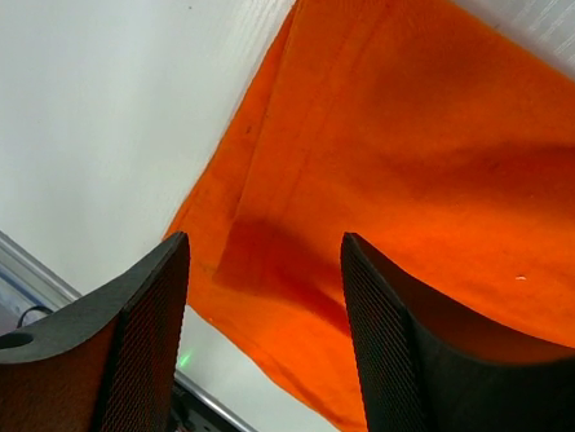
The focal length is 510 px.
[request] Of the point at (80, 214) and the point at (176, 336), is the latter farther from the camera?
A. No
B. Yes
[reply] A
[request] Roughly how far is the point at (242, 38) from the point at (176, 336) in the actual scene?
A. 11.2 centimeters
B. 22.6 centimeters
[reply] A
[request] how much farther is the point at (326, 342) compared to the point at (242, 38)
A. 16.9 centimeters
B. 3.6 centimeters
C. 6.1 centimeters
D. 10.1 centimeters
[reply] D
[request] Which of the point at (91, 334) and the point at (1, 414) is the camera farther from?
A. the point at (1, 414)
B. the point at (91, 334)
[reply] B
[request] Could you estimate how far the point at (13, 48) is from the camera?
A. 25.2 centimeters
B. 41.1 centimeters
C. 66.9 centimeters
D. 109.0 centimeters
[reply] A
